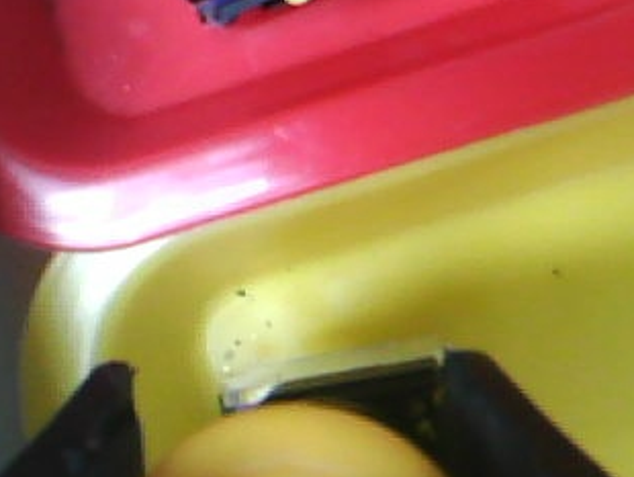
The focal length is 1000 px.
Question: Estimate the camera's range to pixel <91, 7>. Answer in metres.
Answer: Looking through the camera, pixel <91, 7> is about 0.188 m away.

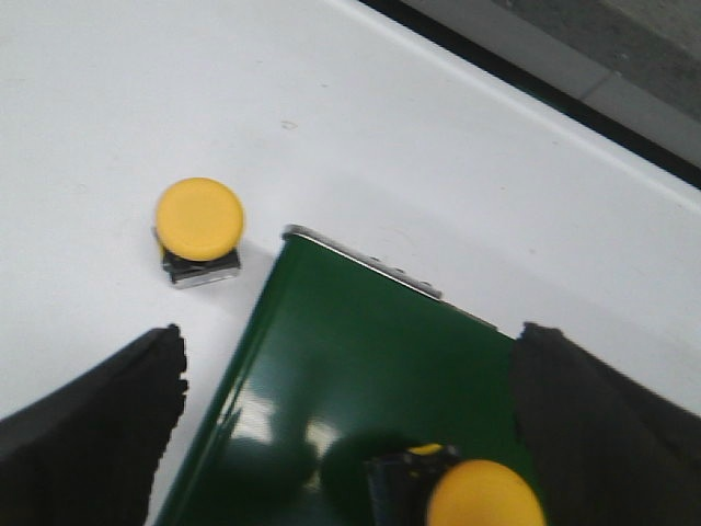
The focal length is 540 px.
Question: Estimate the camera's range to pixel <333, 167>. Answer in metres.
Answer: Looking through the camera, pixel <333, 167> is about 0.343 m away.

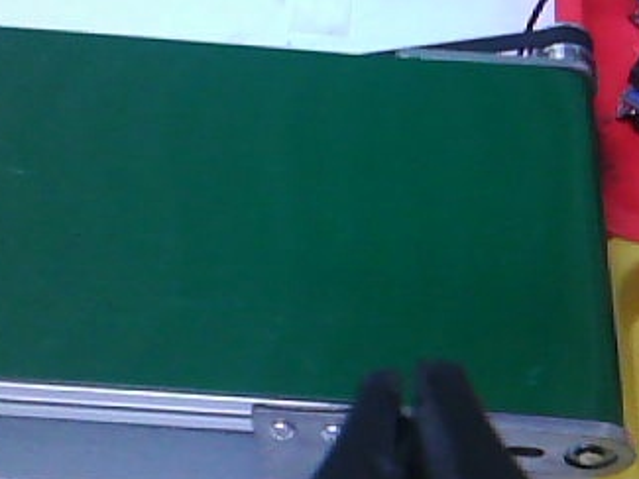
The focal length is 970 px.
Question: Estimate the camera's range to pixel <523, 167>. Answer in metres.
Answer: Looking through the camera, pixel <523, 167> is about 0.342 m away.

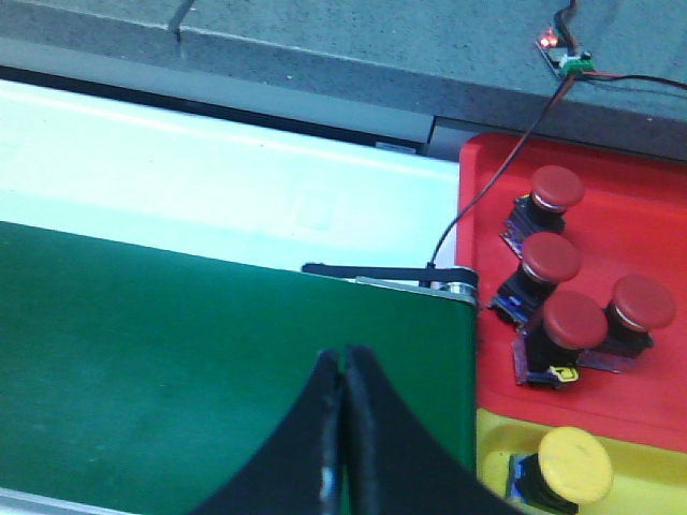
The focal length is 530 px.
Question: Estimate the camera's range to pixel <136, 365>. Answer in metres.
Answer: Looking through the camera, pixel <136, 365> is about 0.290 m away.

